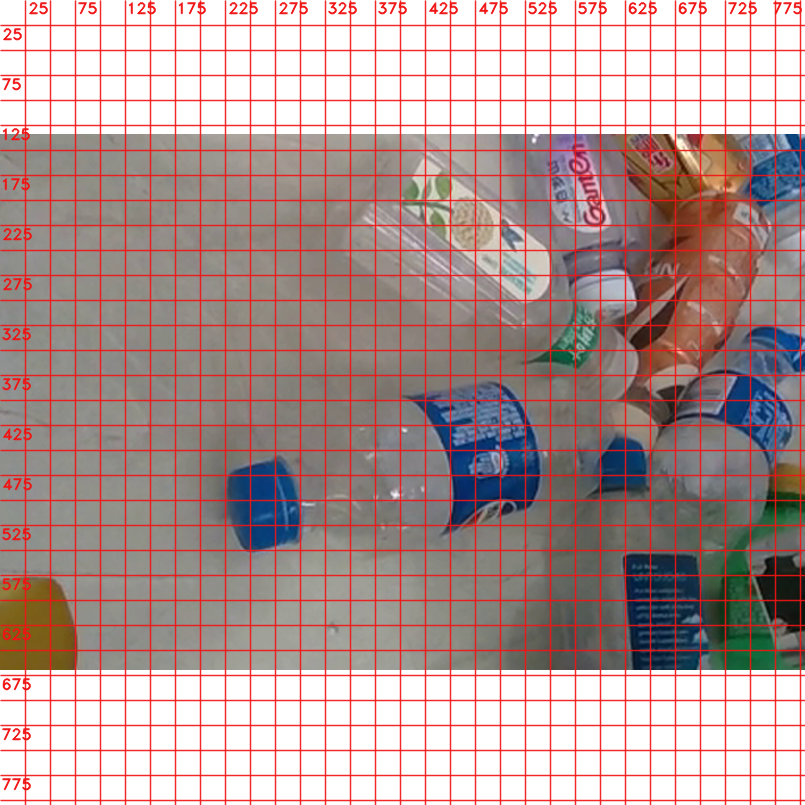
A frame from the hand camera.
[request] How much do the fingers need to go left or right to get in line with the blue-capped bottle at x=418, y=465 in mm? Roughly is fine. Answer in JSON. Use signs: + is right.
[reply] {"right_mm": -10}
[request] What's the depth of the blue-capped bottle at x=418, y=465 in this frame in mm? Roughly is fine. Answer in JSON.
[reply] {"answer_mm": 277}
